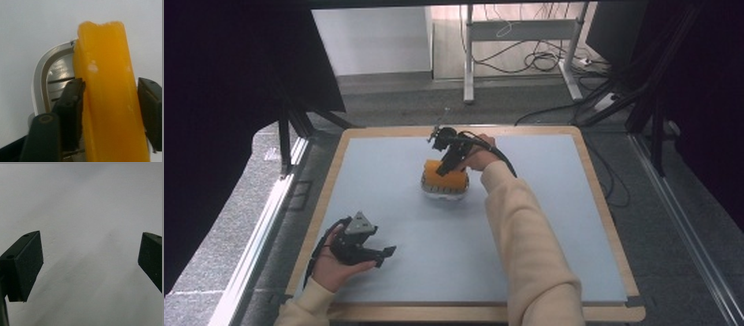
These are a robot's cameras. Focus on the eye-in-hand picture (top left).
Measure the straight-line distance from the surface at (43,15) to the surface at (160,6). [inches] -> ~5.7 inches
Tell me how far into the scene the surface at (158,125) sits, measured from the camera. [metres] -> ~0.071 metres
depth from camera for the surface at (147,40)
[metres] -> ~0.190 metres
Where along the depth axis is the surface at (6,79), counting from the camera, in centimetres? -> ~19.6 centimetres
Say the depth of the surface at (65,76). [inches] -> ~5.3 inches
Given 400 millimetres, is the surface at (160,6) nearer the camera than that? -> yes
